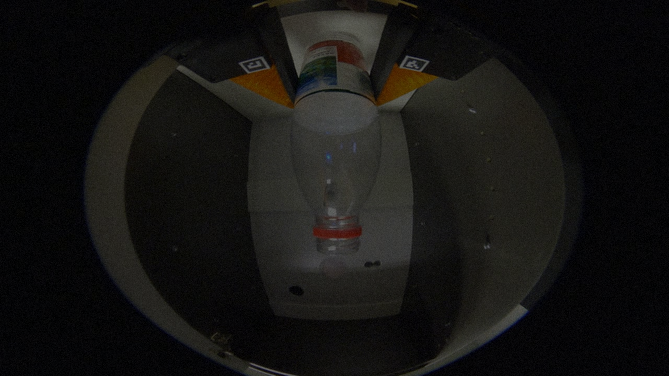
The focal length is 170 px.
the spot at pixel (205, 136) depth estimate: 19.3 centimeters
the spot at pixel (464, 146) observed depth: 15.2 centimeters
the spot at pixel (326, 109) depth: 8.9 centimeters
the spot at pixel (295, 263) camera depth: 33.4 centimeters
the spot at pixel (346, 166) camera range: 9.4 centimeters
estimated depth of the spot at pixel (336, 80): 8.6 centimeters
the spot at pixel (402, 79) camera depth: 8.4 centimeters
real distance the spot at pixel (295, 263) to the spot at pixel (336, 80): 38.4 centimeters
